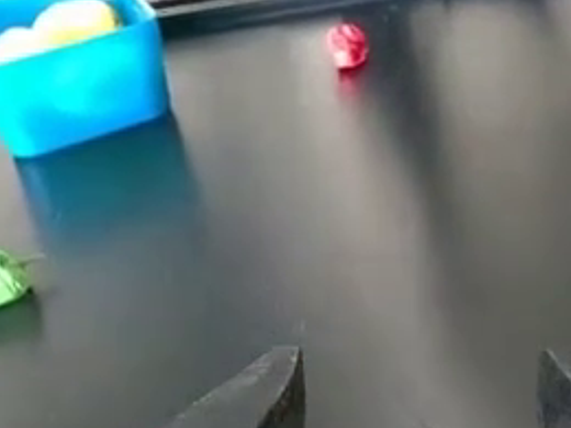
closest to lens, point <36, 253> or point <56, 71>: Point <36, 253>
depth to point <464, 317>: 0.269 m
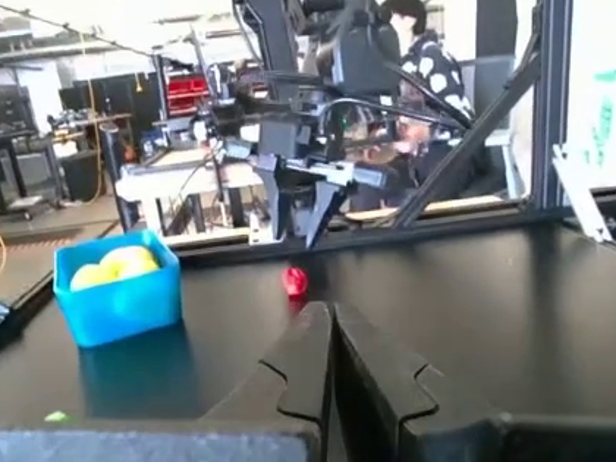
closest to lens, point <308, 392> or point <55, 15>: Point <308, 392>
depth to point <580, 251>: 0.560 m
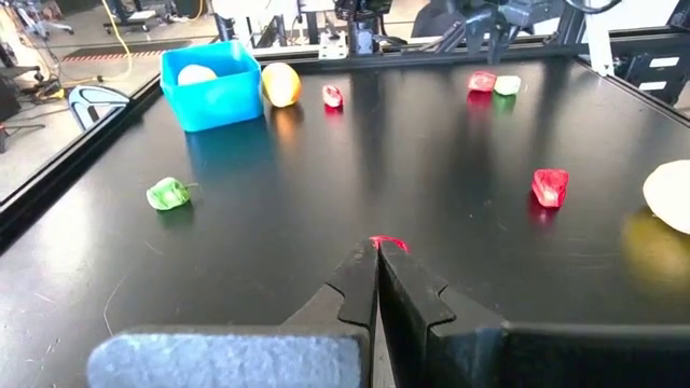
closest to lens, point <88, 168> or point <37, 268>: Point <37, 268>
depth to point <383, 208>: 0.305 m
